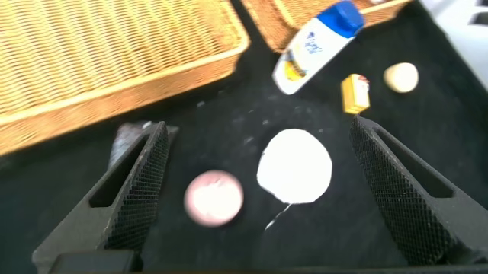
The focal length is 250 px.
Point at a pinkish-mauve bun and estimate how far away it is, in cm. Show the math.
Pixel: (214, 196)
Edge pixels: (193, 219), (235, 177)
Apparent size = √((235 − 193)² + (219 − 177)²) = 59 px
Real size ≈ 7.0 cm
Distance = focal length × real size / apparent size = 250 × 7.0 / 59 = 29.7 cm
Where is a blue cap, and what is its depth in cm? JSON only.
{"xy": [341, 17], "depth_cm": 28.9}
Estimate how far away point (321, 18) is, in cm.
31.0
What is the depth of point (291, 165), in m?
0.341
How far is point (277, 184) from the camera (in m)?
0.331
